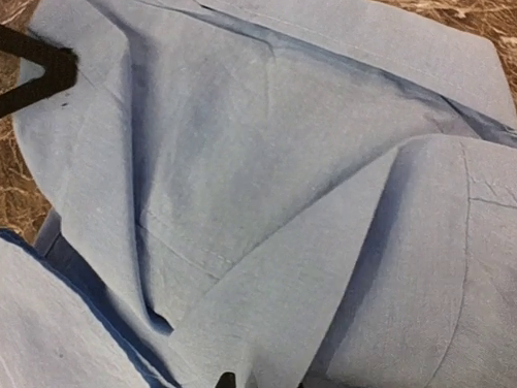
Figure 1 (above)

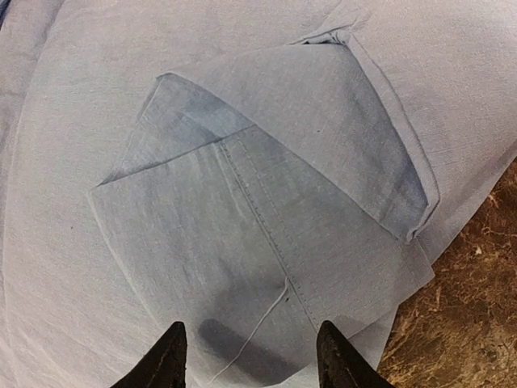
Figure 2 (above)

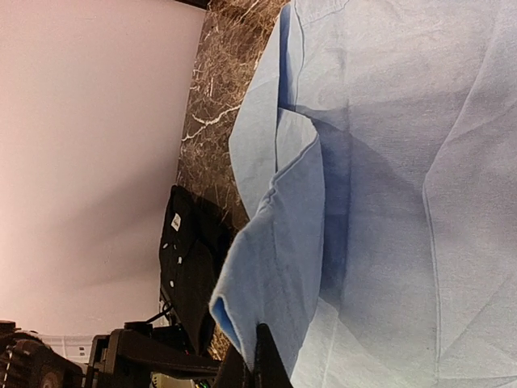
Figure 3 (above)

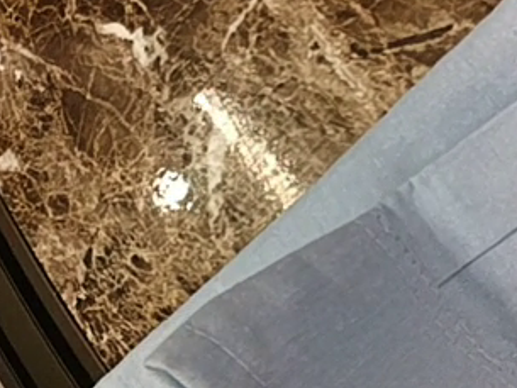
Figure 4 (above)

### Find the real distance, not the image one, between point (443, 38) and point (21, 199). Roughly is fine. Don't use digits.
One hundred fifty-five millimetres.

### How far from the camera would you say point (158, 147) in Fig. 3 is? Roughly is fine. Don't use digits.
Six hundred seven millimetres.

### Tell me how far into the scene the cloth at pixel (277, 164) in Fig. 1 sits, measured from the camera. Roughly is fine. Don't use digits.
One hundred thirty-two millimetres.

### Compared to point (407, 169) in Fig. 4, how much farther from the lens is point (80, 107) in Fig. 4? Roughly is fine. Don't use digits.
Fifty-seven millimetres.

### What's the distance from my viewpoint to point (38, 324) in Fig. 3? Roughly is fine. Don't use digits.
Four hundred ninety-nine millimetres.

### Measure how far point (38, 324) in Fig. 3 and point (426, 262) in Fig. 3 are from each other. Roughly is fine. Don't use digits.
Seven hundred eighty-six millimetres.

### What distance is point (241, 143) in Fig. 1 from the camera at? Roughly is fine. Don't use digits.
One hundred thirty-seven millimetres.

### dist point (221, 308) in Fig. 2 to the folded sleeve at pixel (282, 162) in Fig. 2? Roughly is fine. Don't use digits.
Sixty-six millimetres.

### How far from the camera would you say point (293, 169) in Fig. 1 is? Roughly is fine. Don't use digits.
One hundred thirty millimetres.

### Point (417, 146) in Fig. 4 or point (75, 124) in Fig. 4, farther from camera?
Point (75, 124) in Fig. 4.

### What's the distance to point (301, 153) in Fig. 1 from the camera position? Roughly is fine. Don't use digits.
One hundred thirty-one millimetres.

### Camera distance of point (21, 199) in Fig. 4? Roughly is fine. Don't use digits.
Two hundred two millimetres.

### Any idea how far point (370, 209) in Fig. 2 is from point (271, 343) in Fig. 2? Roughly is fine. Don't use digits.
Sixty-nine millimetres.

